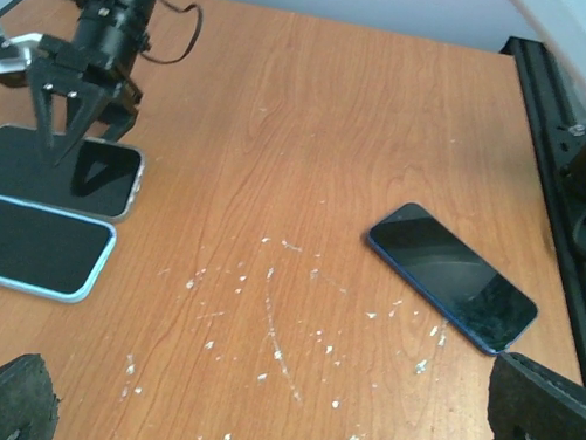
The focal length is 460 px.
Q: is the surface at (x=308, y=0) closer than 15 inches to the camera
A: Nope.
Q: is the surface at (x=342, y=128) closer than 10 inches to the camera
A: Nope.
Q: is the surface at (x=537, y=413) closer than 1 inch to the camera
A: Nope.
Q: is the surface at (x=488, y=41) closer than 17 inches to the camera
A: Nope.
